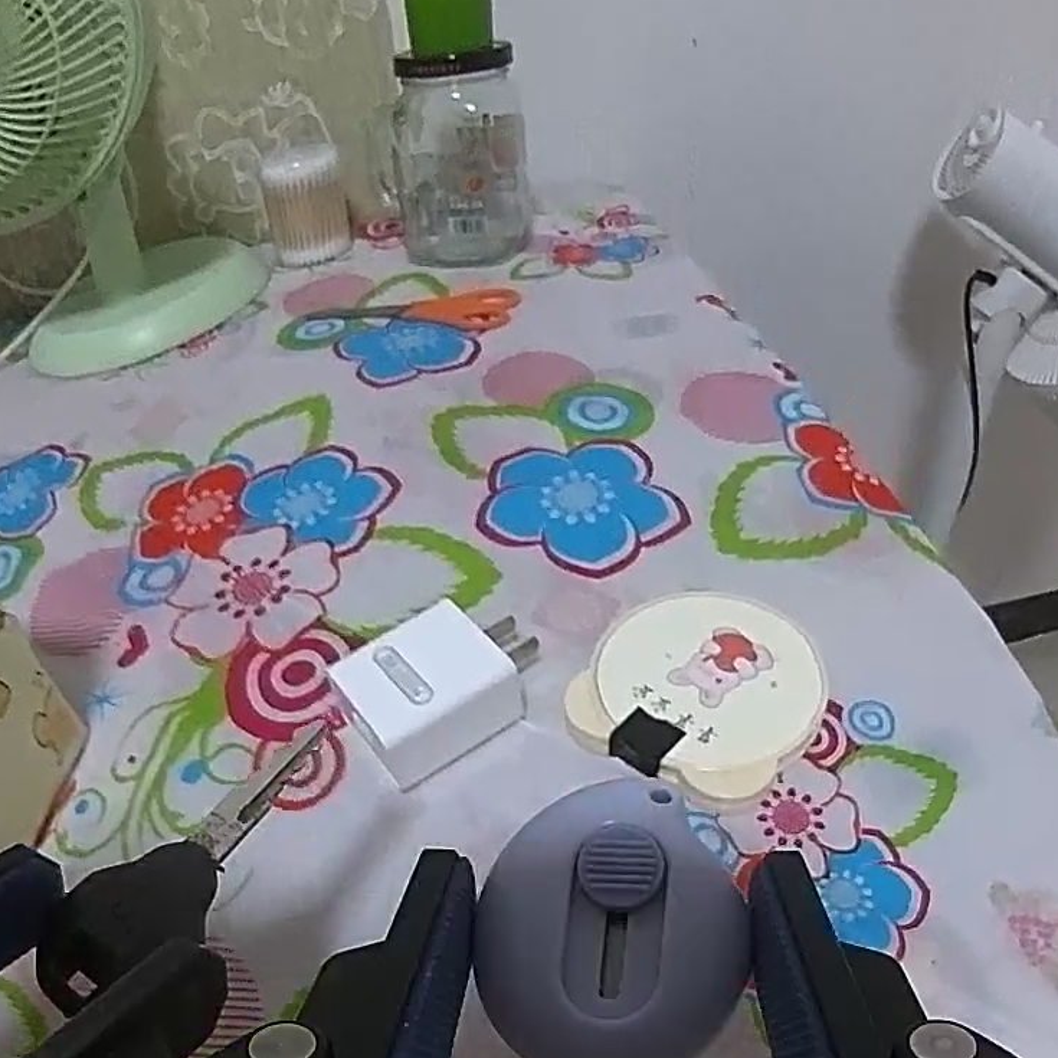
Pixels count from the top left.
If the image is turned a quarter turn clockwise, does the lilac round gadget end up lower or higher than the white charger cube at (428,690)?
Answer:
lower
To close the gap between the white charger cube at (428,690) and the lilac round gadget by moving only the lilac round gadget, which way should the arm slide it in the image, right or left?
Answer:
left
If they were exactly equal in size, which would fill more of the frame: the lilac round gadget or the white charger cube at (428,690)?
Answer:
the lilac round gadget
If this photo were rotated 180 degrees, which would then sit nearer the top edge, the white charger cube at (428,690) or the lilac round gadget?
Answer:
the lilac round gadget
